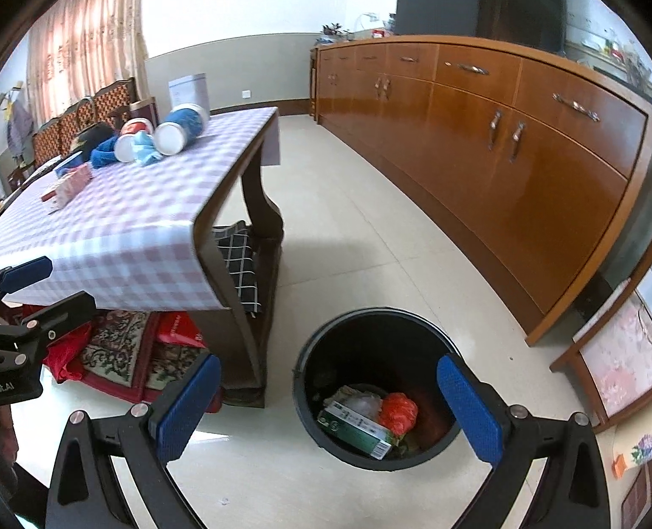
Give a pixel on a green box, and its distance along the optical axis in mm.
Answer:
(353,428), 363 mm

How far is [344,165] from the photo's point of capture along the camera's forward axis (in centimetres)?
141.8

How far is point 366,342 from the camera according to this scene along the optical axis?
1.414 feet

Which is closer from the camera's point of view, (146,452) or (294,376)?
(146,452)

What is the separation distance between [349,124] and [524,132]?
4.229ft

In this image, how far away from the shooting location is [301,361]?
32.2 cm

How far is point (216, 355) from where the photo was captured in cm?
36.4

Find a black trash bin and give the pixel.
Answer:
[309,394]

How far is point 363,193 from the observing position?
116.2 centimetres

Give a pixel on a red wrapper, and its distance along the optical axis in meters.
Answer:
(398, 413), 0.404 meters

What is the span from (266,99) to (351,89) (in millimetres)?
1346

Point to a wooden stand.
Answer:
(588, 391)

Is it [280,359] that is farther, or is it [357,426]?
[280,359]

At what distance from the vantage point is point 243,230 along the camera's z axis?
717 millimetres

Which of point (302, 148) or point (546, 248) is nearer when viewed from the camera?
point (546, 248)

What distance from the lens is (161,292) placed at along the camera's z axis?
21.5 cm

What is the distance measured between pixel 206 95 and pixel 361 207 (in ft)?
2.465

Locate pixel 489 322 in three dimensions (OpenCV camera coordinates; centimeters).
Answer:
(48.8, 16.6, 65.4)

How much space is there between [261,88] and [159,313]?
8.512ft

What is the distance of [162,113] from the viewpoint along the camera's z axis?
6.533 feet

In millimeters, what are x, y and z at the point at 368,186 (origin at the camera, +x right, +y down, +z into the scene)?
(204, -385, 1223)
